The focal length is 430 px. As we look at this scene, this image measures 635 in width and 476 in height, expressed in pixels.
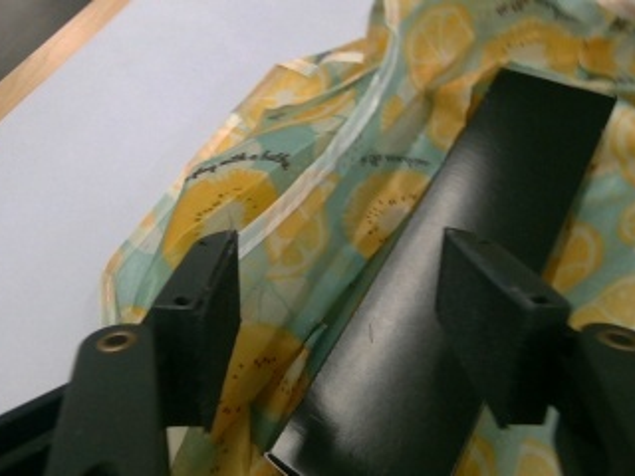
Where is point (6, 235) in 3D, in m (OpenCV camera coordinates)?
(-0.193, -0.002, 0.256)

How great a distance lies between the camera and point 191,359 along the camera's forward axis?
0.072 metres

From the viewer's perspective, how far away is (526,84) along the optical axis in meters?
0.191

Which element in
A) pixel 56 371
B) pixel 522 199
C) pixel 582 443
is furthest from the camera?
pixel 56 371

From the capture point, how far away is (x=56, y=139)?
0.291 meters

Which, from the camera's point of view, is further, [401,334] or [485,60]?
[485,60]

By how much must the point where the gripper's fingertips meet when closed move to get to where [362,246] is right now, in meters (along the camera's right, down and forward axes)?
(0.016, -0.004, 0.079)

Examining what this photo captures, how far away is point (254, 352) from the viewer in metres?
0.157

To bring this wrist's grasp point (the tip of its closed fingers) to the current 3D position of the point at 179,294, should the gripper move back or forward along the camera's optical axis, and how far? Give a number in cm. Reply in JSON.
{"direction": "back", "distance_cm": 3.9}

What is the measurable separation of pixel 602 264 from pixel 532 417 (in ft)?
0.338

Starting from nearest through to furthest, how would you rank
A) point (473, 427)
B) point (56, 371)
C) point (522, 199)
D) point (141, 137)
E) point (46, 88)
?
point (473, 427) → point (522, 199) → point (56, 371) → point (141, 137) → point (46, 88)

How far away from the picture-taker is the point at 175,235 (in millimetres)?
146

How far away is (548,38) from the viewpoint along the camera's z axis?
20.7cm

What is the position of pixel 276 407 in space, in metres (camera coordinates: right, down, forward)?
(-0.016, 0.067, 0.168)

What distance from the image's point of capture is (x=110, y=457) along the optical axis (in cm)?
4.5

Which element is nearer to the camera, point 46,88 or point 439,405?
point 439,405

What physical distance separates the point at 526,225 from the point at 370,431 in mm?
91

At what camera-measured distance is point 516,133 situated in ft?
0.585

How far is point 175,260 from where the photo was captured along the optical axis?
14.2cm

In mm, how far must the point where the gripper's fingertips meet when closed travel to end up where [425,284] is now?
52

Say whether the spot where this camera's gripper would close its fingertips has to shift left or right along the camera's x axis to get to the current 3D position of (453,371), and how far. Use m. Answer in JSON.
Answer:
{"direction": "right", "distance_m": 0.039}

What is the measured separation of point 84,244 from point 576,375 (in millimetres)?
250

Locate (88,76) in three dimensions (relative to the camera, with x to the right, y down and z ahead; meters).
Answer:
(-0.177, -0.125, 0.321)

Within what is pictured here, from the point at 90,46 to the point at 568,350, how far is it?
1.287 ft

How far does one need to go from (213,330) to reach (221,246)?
21mm

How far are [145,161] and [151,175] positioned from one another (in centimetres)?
1.4
